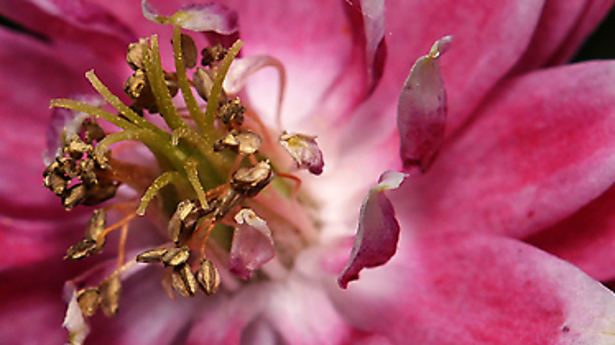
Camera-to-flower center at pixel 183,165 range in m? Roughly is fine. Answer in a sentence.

It's 0.10 m away.

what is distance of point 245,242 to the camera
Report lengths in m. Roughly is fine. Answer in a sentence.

Point 245,242 sits about 0.10 m away.

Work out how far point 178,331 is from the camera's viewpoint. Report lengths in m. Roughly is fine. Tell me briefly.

0.10 m or so.

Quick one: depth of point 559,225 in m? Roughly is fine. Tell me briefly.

Estimated at 0.09 m.

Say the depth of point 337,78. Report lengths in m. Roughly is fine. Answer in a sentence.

That's 0.10 m.

